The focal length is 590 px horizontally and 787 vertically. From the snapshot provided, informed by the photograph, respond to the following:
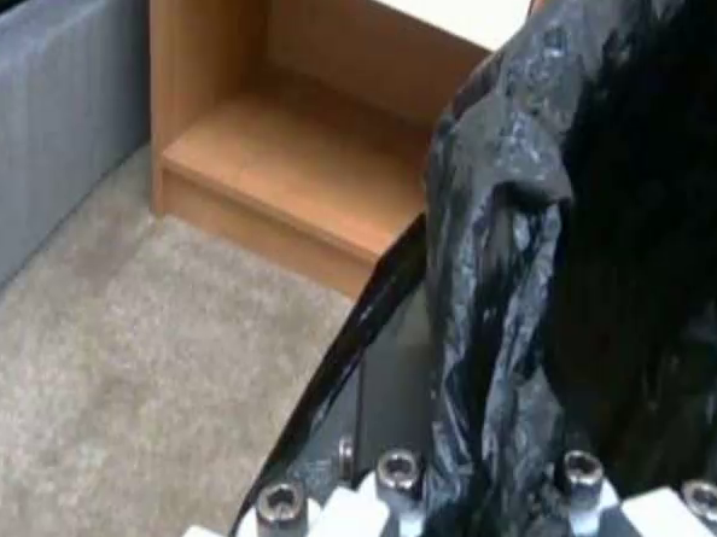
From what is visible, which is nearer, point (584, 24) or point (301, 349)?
point (584, 24)

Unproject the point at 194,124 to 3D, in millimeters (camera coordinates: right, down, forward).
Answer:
(-209, -137, 785)

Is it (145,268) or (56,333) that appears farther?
(145,268)

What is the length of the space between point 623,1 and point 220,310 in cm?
60.1

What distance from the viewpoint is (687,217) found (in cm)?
17.7

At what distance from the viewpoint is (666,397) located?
0.653ft

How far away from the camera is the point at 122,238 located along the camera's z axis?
723 millimetres

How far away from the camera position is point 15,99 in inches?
23.04

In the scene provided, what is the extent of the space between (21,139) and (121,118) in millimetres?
186

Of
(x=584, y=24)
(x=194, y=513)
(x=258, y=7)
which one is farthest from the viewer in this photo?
(x=258, y=7)

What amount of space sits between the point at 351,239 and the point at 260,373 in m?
0.161

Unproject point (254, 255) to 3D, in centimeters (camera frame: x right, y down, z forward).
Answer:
(-13.0, -1.1, 75.5)

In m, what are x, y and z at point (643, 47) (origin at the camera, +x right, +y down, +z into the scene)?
(0.062, -0.036, 0.128)

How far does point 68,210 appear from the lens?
2.320 ft

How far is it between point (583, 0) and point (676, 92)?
0.160 feet

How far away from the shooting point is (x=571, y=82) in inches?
4.45

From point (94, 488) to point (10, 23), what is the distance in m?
0.351

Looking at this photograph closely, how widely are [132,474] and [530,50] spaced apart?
1.637ft

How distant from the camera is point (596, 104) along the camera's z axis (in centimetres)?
12.2

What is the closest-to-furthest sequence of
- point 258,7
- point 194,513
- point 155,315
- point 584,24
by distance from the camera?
point 584,24
point 194,513
point 155,315
point 258,7

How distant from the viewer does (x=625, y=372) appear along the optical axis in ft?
0.642

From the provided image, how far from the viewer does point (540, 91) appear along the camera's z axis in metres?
0.112

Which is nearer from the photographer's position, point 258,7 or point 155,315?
point 155,315
